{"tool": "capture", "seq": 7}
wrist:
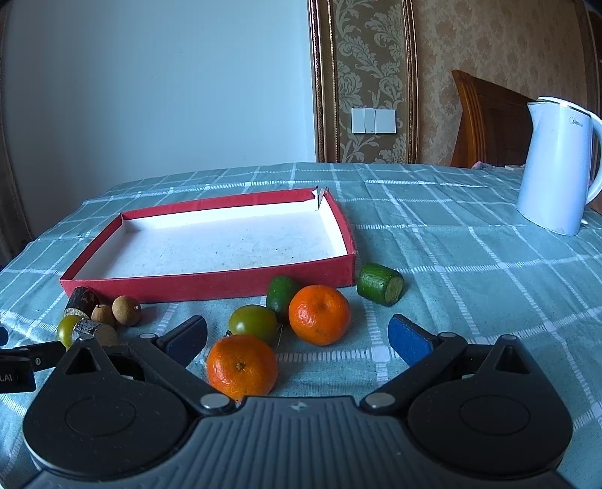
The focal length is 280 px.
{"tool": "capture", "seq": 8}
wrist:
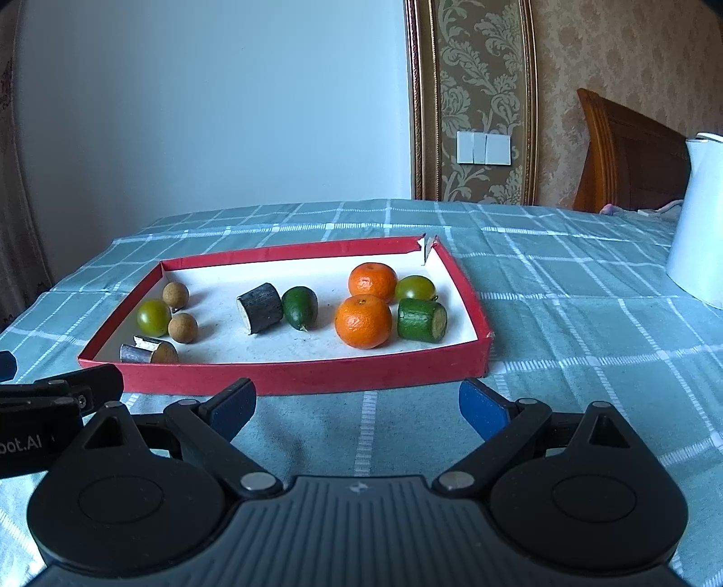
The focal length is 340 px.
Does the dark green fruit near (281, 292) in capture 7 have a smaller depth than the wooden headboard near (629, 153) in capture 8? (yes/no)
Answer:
yes
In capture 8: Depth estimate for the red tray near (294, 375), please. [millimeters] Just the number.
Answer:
200
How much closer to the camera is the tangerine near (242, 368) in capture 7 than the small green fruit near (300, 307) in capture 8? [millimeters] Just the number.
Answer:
120
